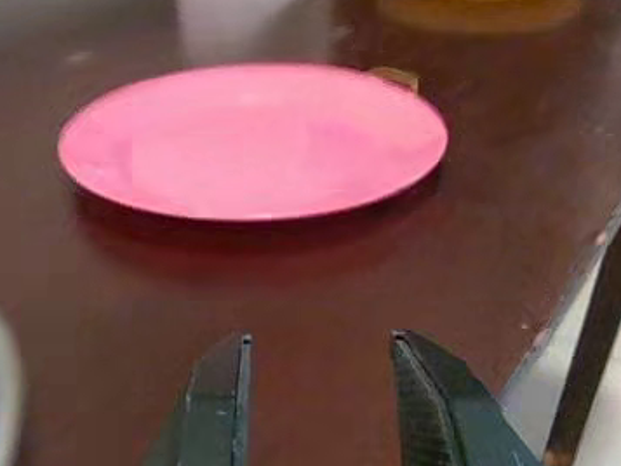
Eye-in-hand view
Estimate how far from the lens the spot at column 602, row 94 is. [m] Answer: 0.47 meters
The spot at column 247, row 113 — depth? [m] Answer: 0.43 meters
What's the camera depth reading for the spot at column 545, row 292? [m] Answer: 0.29 meters
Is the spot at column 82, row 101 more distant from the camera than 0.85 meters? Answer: No
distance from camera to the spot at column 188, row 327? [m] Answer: 0.27 meters
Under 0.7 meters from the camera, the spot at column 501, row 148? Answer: Yes
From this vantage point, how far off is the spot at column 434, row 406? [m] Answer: 0.09 meters
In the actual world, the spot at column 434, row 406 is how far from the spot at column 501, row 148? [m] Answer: 0.33 meters
